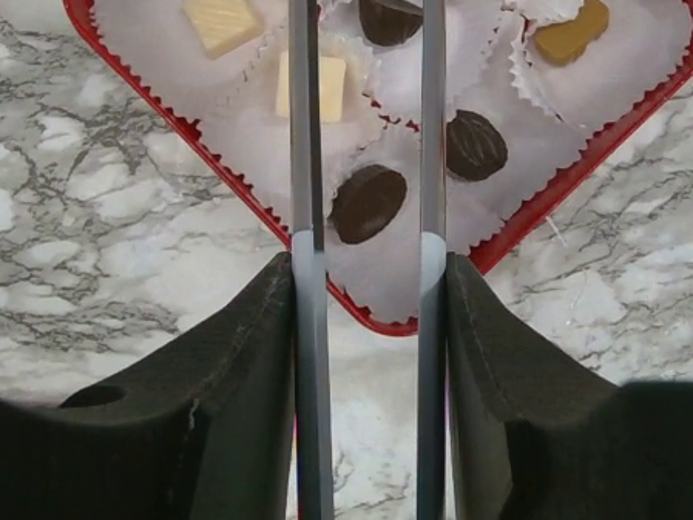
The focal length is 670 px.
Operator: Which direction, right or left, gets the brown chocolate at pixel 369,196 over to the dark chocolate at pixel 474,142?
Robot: Right
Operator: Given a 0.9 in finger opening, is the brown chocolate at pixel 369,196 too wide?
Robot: Yep
